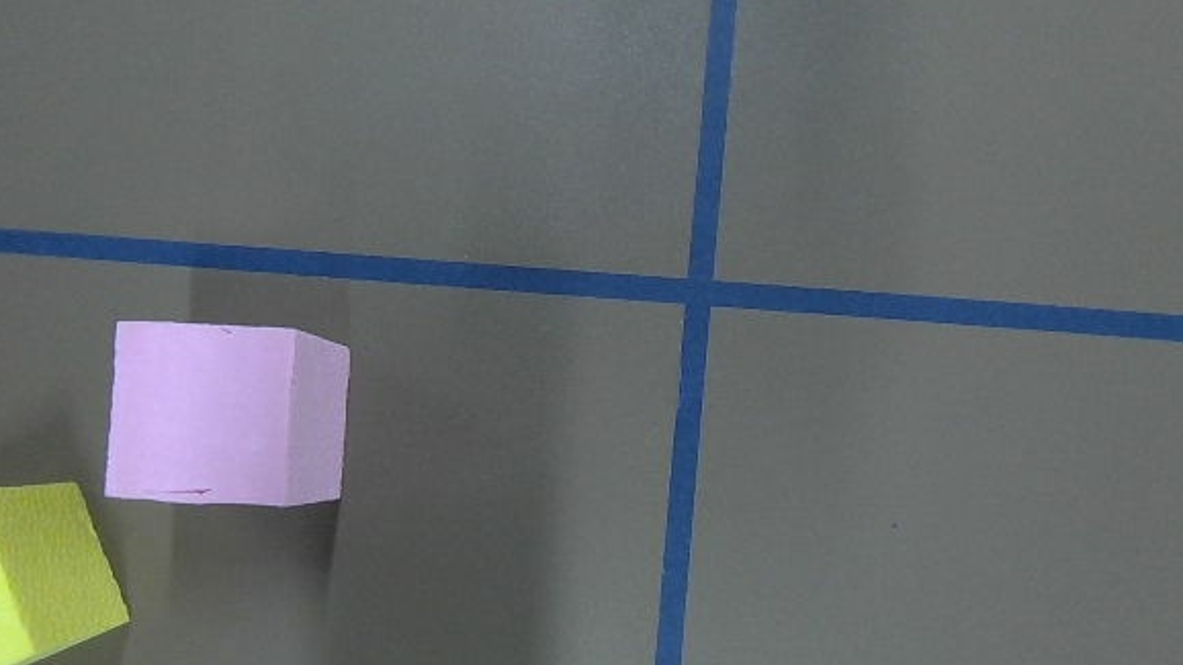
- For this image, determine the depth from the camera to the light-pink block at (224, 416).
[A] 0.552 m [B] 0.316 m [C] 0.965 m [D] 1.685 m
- [B]
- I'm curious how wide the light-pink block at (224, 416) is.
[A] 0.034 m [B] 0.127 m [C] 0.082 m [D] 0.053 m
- [C]
